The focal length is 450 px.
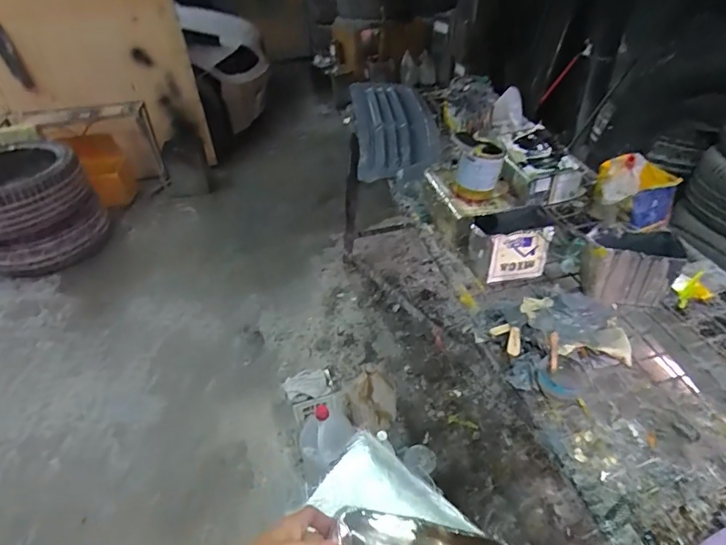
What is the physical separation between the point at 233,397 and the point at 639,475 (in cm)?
137.1

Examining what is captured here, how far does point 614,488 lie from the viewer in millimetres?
692

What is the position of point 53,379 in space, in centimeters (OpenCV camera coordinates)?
(-118.7, 41.1, 174.8)

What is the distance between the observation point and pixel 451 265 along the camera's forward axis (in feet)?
3.709

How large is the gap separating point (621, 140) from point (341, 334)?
1504mm

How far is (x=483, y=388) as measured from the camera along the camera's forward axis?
167.9 centimetres

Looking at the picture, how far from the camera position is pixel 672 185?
43.70 inches

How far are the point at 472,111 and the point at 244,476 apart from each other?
4.767 feet

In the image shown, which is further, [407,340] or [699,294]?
[407,340]

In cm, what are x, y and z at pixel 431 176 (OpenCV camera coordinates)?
(18.0, -25.3, 119.5)

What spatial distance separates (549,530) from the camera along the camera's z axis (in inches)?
51.45

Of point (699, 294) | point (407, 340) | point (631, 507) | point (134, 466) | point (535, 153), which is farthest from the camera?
point (407, 340)

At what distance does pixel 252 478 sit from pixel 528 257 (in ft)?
3.741

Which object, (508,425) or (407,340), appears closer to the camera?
(508,425)

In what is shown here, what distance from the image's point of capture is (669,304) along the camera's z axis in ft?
3.196

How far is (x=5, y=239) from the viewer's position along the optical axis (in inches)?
79.42

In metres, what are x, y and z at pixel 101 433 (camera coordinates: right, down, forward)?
(-0.921, 0.565, 1.604)

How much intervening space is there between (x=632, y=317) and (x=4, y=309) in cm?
251.4

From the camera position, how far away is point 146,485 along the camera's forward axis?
4.954 ft

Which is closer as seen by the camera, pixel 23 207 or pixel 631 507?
pixel 631 507

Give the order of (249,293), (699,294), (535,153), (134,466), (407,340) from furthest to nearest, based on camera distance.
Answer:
(249,293) → (407,340) → (134,466) → (535,153) → (699,294)

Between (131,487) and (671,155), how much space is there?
8.375ft

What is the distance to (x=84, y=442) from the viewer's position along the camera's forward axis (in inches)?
62.77
